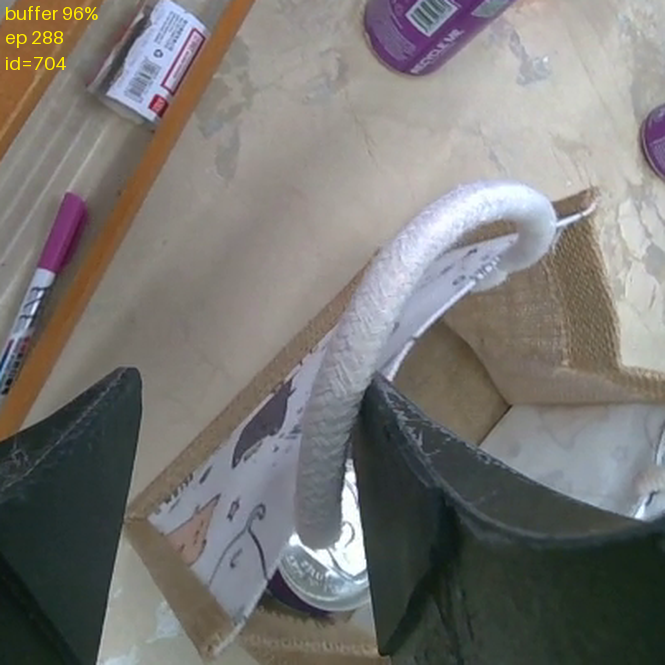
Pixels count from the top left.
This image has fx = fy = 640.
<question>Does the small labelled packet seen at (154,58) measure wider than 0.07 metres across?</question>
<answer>No.</answer>
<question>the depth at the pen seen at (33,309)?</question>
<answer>I'd say 0.315 metres.</answer>
